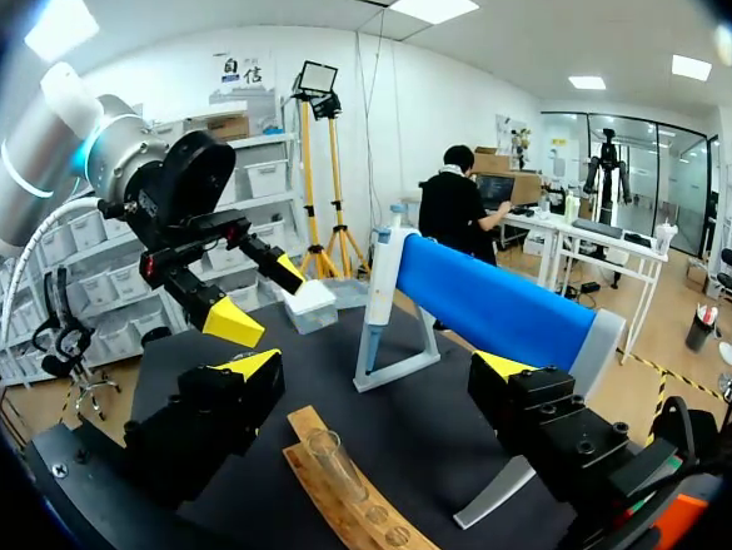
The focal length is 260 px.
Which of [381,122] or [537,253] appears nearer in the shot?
[381,122]

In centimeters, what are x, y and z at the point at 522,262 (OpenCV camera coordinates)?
(176.1, -12.4, 260.7)

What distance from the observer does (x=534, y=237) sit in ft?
9.325

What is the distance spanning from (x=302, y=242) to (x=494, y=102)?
3723 mm

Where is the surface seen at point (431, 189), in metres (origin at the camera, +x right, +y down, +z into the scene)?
(0.398, -0.522, 1.529)

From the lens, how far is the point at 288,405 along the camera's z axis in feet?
1.300

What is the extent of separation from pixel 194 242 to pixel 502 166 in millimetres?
3903

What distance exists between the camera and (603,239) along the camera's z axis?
40.72 inches

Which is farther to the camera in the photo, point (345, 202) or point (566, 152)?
point (566, 152)

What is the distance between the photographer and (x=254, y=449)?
12.19 inches

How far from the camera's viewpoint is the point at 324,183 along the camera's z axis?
2321mm

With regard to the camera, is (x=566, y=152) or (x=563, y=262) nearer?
(x=563, y=262)

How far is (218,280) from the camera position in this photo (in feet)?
6.157

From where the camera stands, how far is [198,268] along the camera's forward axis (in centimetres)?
157.3

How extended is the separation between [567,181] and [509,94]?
1.984m

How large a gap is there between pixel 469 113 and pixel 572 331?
12.784 feet

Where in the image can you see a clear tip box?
(309, 305)

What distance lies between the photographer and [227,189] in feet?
4.976
